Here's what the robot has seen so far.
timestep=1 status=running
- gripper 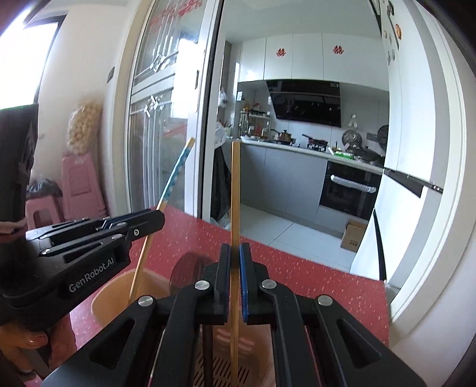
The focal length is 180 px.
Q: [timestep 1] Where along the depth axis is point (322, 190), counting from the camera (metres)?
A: 1.60 m
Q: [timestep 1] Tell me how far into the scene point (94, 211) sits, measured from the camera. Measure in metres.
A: 1.14 m
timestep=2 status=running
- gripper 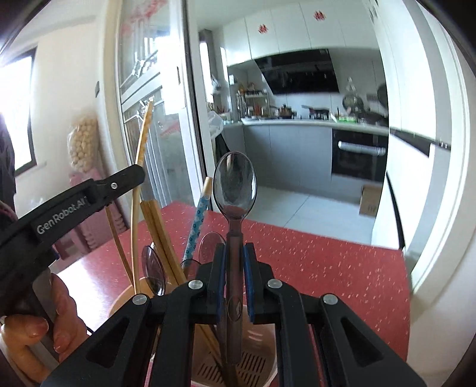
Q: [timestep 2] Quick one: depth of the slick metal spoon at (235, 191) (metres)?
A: 0.13 m
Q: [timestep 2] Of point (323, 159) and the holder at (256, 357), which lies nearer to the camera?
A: the holder at (256, 357)
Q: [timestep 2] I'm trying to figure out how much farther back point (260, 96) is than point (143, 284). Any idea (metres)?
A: 1.93 m
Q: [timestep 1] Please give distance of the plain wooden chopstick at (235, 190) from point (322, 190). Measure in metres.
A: 1.71 m
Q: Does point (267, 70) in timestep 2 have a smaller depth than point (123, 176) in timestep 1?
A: no
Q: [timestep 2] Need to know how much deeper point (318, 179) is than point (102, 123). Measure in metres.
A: 0.73 m
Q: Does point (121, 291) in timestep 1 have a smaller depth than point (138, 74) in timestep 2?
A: yes
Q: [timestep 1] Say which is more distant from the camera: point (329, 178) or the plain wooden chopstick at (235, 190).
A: point (329, 178)
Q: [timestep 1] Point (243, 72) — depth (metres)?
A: 1.91 m
